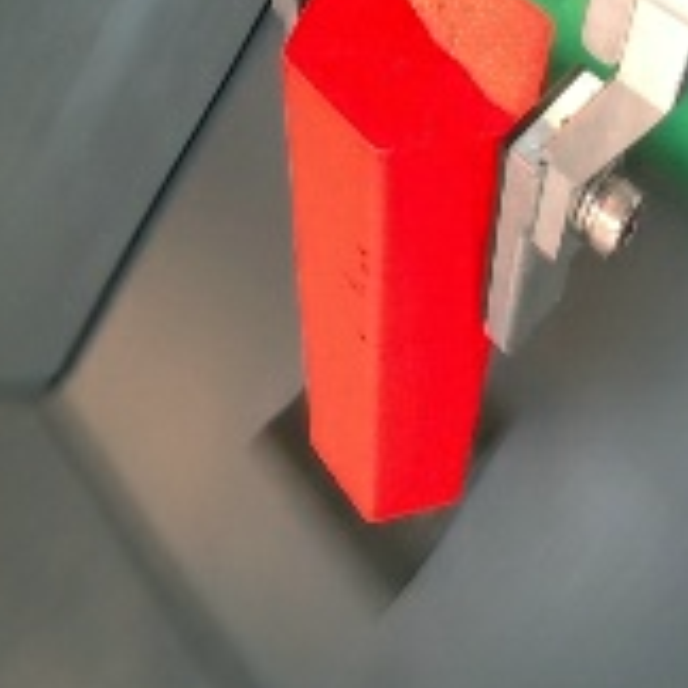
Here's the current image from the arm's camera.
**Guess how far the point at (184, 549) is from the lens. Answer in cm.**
49.7 centimeters

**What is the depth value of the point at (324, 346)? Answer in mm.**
168 millimeters

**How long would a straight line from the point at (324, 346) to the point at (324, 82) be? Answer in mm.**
56 millimeters

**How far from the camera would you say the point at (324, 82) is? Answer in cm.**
12.7 centimeters

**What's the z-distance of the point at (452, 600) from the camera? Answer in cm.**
42.0 centimeters

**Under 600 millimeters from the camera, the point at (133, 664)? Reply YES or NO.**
YES

